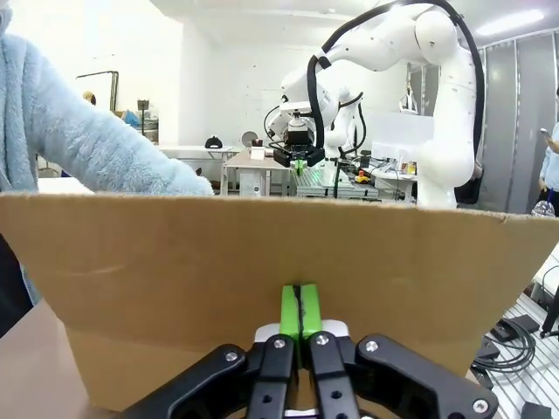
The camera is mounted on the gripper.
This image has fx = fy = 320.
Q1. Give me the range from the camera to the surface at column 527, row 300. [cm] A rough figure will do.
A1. Close to 68 centimeters.

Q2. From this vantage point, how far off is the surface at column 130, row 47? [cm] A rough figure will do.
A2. Somewhere near 417 centimeters.

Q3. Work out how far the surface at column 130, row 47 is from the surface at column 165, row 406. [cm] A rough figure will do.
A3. Roughly 542 centimeters.

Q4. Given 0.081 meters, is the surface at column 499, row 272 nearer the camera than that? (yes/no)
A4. No

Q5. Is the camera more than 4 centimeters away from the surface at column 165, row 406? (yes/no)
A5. Yes

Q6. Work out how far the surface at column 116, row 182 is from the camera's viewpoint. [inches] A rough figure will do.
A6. Depth: 16 inches.

